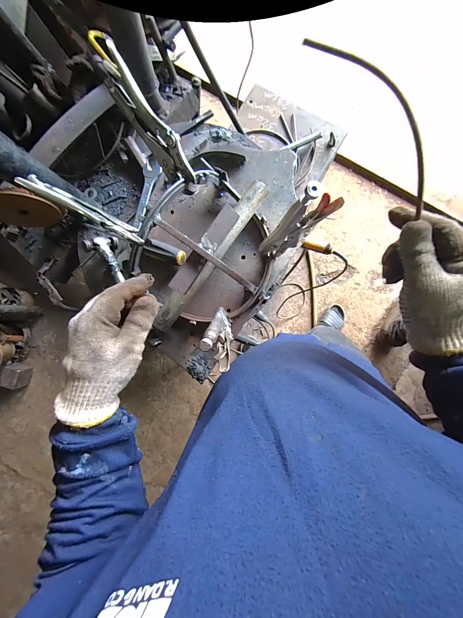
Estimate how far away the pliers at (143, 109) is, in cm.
37.3
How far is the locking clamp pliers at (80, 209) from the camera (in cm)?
36.0
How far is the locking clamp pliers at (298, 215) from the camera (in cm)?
34.7
